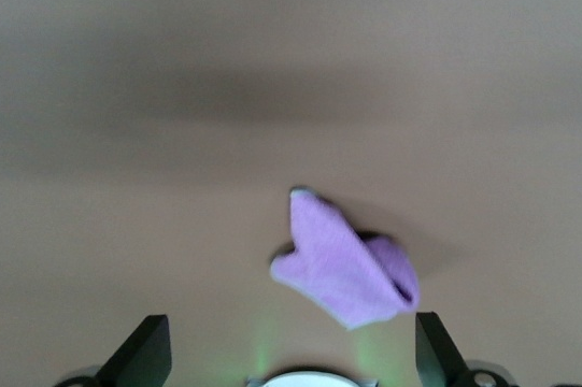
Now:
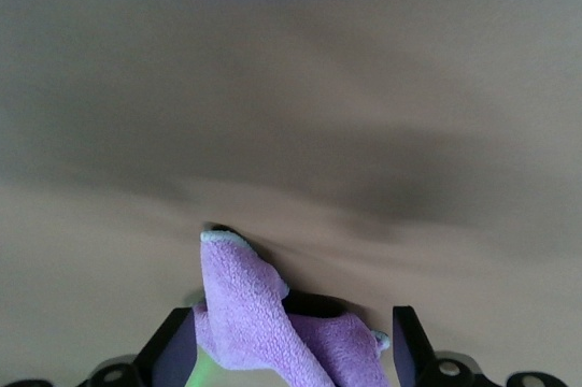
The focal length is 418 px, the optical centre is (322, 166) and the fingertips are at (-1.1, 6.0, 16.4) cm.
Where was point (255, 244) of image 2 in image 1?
[322, 197]
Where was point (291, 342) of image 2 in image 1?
[363, 256]
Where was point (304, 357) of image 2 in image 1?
[372, 265]
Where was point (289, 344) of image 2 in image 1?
[362, 257]
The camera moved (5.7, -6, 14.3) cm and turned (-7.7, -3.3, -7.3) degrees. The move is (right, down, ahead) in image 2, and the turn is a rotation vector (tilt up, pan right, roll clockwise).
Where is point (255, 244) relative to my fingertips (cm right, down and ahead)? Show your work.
In image 1: (322, 197)
Lens distortion: small
Corrected for the turn = (322, 197) rotated by (7.7, 3.3, 7.3) degrees = (346, 142)
Parallax in y = 142 - 244 = -102 px
Pixels from centre = 142 - 166 = -24 px
Depth = (focal length * move down - pixels from centre * move ahead) / parallax = (418 * (-6) - (-24) * 14.3) / (-102) = (-2508 - (-343.2)) / (-102) = -2164.8 / (-102) = 21.2 cm
Right of the camera = (x - centre x) * depth / focal length = (255 - 322) * 21.2 / 418 = -3.4 cm
Down from the camera = (y - centre y) * depth / focal length = (244 - 166) * 21.2 / 418 = 4.0 cm
Offset = (right, down, depth) - fingertips = (-3.4, 4.0, 21.2) - (-1.1, 6.0, 16.4) = (-2.3, -2.0, 4.8) cm
Between the fingers? no
